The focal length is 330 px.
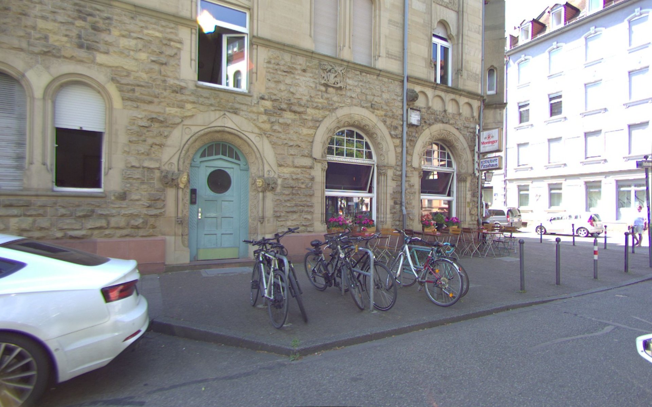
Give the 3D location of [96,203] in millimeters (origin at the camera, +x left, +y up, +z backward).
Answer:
(4541, 42, -6554)

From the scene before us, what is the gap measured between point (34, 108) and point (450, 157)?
36.8ft

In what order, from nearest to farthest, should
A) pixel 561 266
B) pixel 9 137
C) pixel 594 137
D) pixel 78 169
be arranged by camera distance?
1. pixel 9 137
2. pixel 561 266
3. pixel 78 169
4. pixel 594 137

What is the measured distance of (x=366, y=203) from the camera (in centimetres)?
1048

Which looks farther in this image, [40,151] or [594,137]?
[594,137]

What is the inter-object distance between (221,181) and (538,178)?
28.1m

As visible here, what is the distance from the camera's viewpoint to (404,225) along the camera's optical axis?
10.3m

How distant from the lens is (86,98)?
6.66 meters

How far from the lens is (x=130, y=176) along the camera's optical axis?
6.82 metres

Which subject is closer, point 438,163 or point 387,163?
point 387,163

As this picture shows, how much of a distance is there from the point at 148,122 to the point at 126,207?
1.73m

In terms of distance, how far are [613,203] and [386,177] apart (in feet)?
76.4

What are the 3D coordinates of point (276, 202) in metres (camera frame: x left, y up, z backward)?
(1.29, 0.09, -8.36)

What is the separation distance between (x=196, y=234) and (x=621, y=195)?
28.8 metres

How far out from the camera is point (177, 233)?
7.28 metres

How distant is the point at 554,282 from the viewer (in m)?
7.07

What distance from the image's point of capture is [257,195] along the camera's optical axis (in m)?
8.15

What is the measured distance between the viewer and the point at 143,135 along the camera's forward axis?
22.7 ft

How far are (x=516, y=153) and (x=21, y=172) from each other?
33217 millimetres

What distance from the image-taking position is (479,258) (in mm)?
9576

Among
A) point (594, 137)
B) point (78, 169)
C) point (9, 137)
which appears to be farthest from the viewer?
point (594, 137)

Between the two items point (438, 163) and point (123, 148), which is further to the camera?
point (438, 163)

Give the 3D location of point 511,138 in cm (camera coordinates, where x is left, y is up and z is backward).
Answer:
(-1668, 587, -3044)
